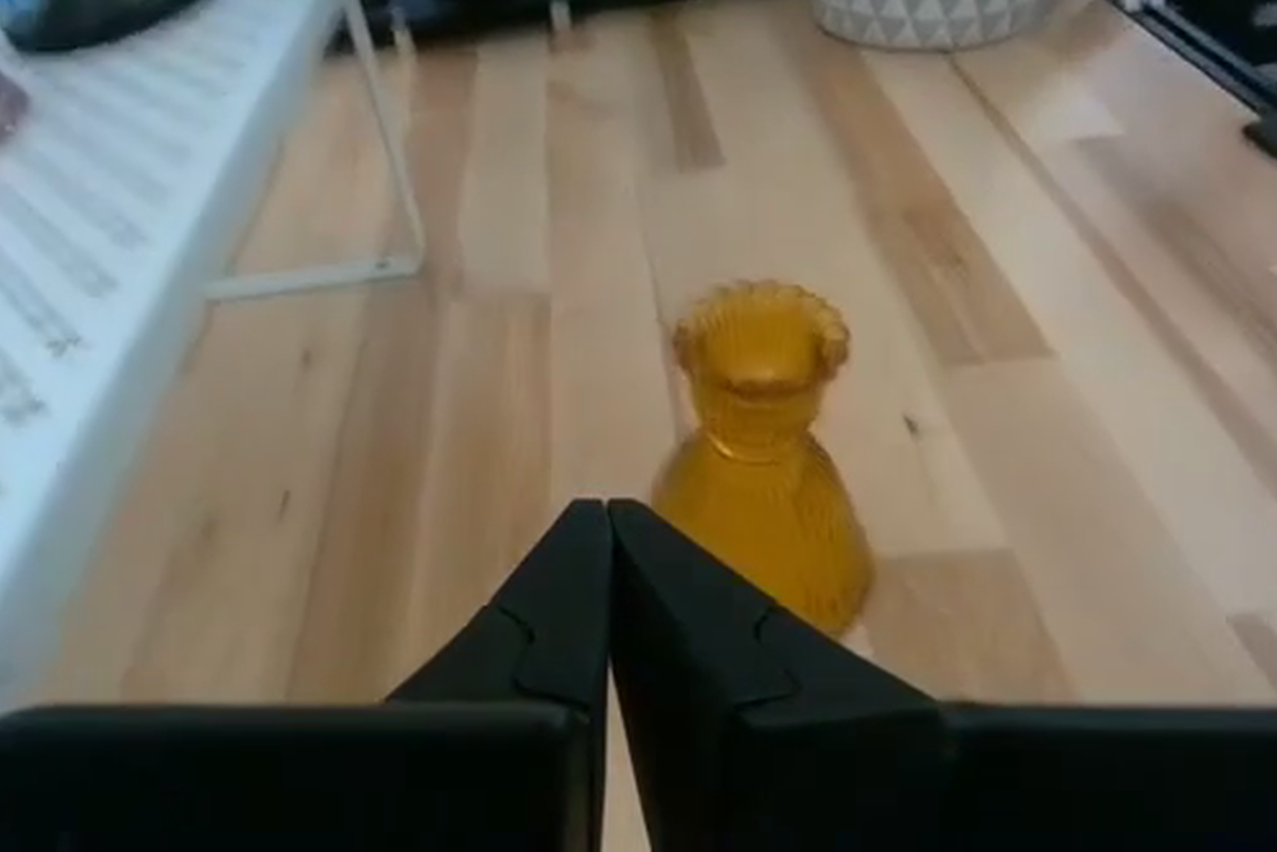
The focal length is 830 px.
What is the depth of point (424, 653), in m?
0.257
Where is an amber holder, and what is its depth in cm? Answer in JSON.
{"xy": [760, 452], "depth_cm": 20.8}
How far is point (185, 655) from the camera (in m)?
0.270
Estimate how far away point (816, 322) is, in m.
0.197
